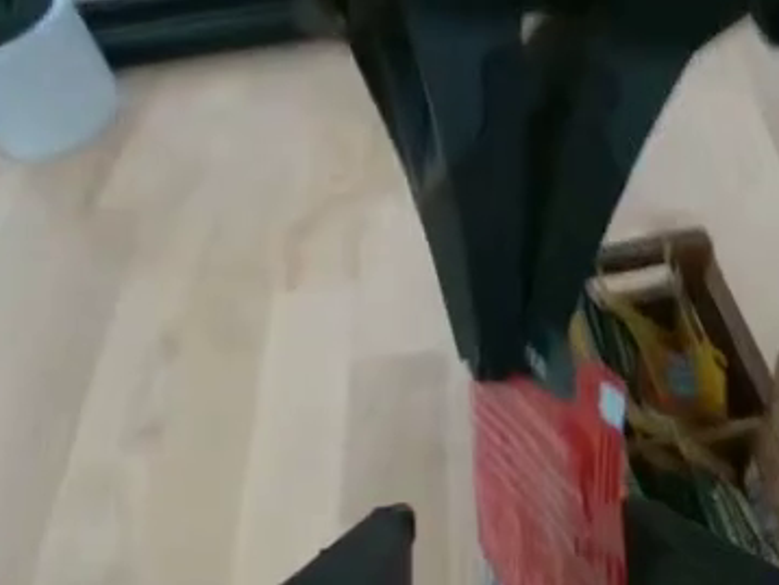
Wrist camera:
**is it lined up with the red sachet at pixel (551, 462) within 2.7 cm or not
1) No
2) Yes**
2

